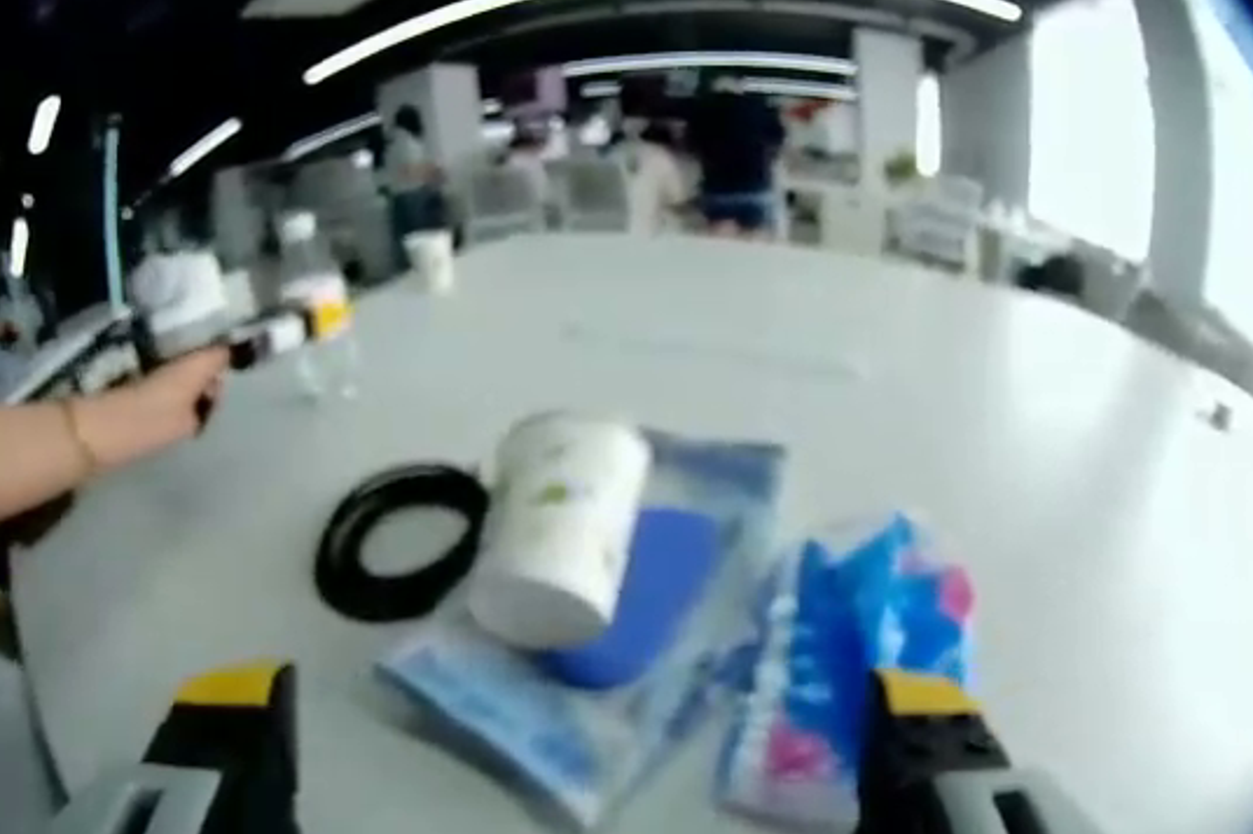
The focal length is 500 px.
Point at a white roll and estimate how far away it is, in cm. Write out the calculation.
Pixel: (571, 480)
Edge pixels: (532, 647), (583, 419)
Span in the image = √((583 - 532)² + (647 - 419)²) = 234 px
Actual span ≈ 9.4 cm
Distance = focal length × actual span / span in the image = 500 × 9.4 / 234 = 20.1 cm
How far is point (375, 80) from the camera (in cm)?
425.8
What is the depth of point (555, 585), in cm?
15.9
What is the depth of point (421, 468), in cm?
30.1
